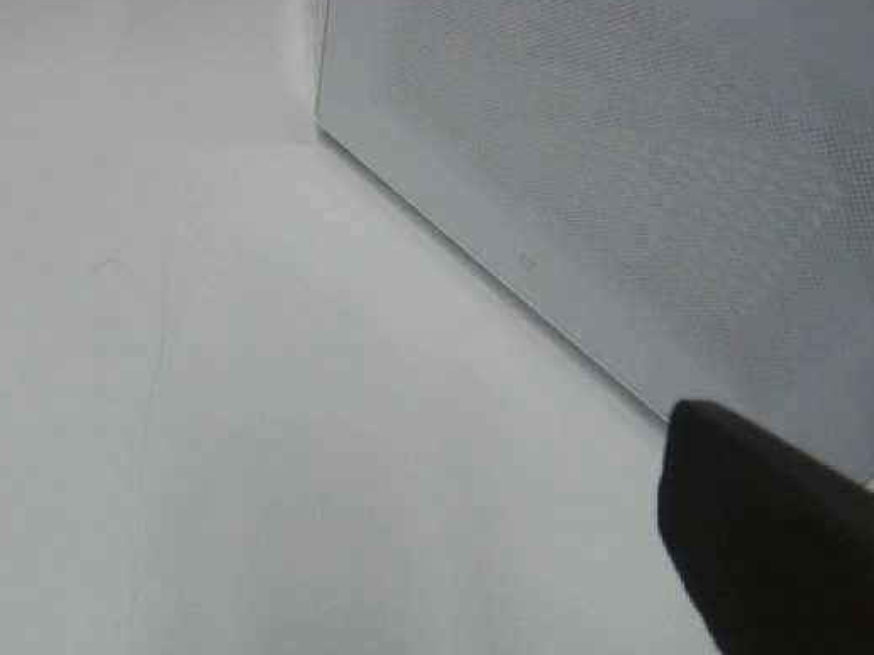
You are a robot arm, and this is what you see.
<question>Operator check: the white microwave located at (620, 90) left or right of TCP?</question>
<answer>Right</answer>
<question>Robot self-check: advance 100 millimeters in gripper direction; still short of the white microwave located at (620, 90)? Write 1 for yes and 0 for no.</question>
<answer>1</answer>
